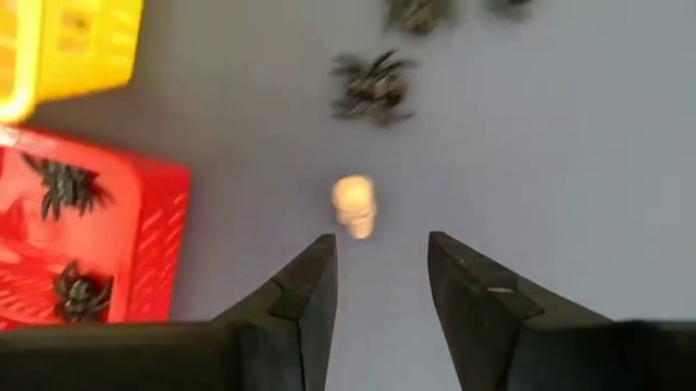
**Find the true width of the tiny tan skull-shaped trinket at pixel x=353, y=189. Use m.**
Around 0.015 meters across.

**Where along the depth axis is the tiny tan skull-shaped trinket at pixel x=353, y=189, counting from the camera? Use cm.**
I'd say 13.5 centimeters.

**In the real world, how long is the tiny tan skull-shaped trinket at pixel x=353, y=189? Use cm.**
Roughly 2.5 centimeters at its longest.

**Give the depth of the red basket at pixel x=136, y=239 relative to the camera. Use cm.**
Around 9.5 centimeters.

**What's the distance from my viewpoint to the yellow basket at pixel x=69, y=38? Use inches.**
I'd say 3.7 inches.

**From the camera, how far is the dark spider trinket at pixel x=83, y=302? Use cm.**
I'd estimate 15.3 centimeters.

